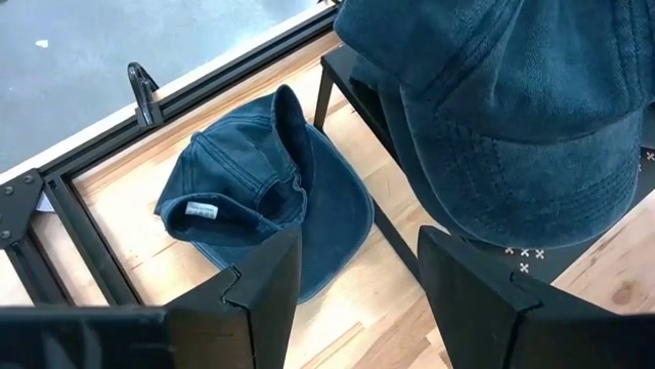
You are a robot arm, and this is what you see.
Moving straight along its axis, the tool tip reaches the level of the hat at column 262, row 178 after 23 cm.
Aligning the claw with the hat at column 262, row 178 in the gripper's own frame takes 8 cm left and 5 cm down.
